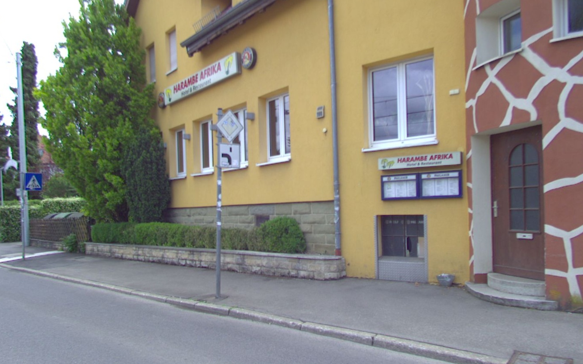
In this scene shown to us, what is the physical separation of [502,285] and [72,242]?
14.2 meters

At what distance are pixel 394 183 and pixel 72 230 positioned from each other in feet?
41.3

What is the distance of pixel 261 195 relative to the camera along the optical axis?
10356mm

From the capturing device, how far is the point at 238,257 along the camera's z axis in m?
9.60

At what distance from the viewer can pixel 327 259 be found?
8244 millimetres

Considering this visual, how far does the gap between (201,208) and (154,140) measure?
10.0 ft

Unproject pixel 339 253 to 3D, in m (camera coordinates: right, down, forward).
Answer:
(0.94, 1.37, 8.45)

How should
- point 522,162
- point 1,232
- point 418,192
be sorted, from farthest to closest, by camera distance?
point 1,232
point 418,192
point 522,162

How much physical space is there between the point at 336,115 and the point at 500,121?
3.10m

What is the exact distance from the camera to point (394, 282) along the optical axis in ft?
25.6

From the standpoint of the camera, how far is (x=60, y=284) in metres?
9.38

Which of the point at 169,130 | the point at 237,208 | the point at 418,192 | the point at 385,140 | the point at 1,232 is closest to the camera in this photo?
the point at 418,192

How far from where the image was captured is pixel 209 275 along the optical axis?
944cm

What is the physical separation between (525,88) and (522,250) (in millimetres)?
2383

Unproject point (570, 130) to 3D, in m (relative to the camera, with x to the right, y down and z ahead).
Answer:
(3.53, -0.63, 5.79)

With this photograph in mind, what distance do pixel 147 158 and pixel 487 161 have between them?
9.63 m

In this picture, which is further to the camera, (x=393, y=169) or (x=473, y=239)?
(x=393, y=169)

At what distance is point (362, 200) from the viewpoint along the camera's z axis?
27.3 ft

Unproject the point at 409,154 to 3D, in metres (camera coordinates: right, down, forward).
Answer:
(2.06, -0.46, 7.79)

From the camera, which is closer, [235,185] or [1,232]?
[235,185]

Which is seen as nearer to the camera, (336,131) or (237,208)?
(336,131)

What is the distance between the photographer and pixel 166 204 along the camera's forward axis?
1364cm

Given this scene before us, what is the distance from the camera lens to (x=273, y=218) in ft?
33.2
